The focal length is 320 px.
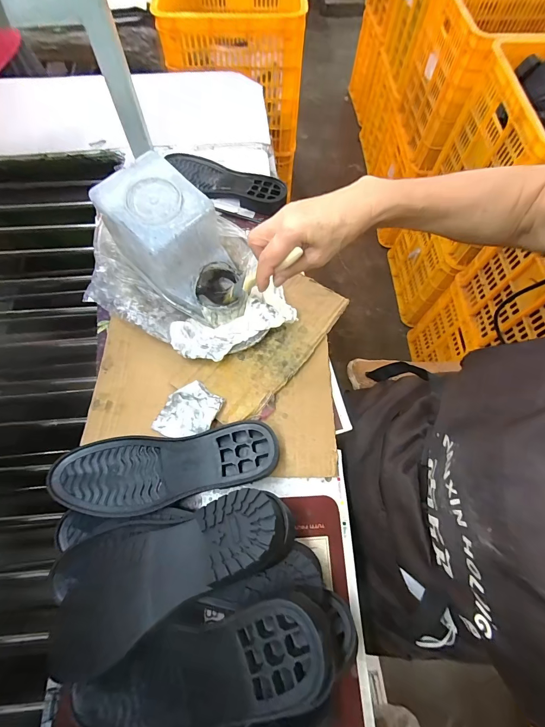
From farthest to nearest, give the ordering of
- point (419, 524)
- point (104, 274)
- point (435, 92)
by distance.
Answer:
point (435, 92) → point (104, 274) → point (419, 524)

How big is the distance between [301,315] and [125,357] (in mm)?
260

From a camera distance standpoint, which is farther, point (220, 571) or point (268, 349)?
point (268, 349)

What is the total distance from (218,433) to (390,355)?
43.41 inches

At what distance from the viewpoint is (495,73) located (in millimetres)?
832

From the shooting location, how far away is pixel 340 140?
174.8 centimetres

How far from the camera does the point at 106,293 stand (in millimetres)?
451

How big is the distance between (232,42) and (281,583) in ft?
4.23

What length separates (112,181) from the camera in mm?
372

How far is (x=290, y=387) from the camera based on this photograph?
42.7cm

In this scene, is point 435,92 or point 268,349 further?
point 435,92

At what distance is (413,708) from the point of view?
0.87m

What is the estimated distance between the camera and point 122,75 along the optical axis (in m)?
0.43

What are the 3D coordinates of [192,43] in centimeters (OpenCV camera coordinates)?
(-22.6, -90.3, 91.9)

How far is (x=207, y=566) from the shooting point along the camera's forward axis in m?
0.28

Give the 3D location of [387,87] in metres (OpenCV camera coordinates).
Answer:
(0.480, -1.152, 1.368)

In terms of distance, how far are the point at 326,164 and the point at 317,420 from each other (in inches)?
68.50

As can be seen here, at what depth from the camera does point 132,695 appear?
28.6cm

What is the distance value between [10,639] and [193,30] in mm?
1344

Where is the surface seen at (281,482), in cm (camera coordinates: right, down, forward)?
(1.0, 14.5, 38.2)

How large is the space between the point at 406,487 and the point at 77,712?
38.7cm

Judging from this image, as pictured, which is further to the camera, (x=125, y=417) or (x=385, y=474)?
(x=125, y=417)

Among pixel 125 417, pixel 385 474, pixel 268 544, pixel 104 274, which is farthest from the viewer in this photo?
pixel 104 274
